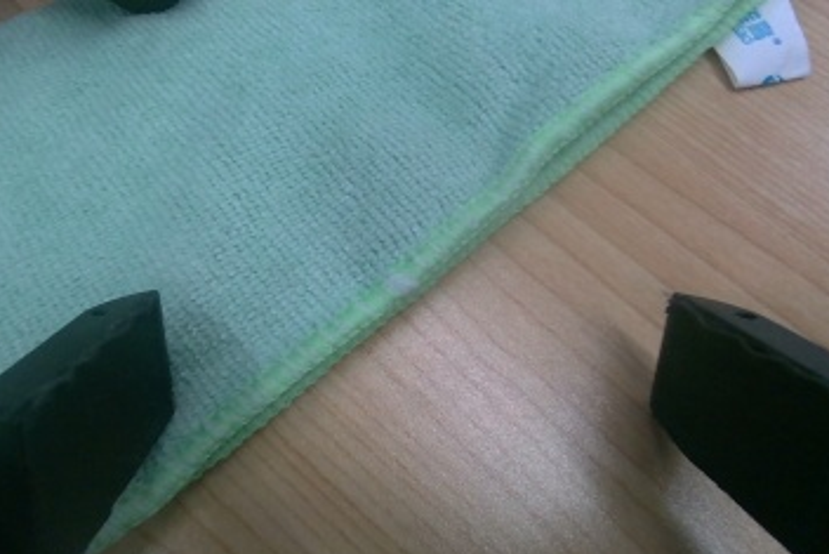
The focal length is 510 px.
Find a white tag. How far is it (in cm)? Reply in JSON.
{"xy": [764, 48], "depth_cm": 12.9}
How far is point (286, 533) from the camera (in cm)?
9.0
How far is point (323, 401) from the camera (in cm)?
9.9
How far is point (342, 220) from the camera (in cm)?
10.9
